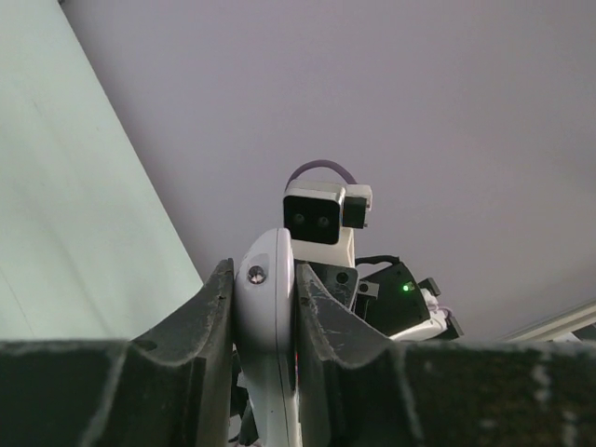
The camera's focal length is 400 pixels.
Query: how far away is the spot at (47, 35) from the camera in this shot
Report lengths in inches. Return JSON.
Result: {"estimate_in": 25.3}
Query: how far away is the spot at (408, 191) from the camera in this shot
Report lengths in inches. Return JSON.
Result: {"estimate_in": 30.8}
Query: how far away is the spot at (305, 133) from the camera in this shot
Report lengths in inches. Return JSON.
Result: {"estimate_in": 30.8}
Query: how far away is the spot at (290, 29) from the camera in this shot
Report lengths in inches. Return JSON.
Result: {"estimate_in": 30.1}
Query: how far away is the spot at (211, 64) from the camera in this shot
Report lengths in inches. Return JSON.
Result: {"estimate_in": 30.7}
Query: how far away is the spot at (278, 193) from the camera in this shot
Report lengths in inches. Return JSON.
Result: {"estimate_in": 31.3}
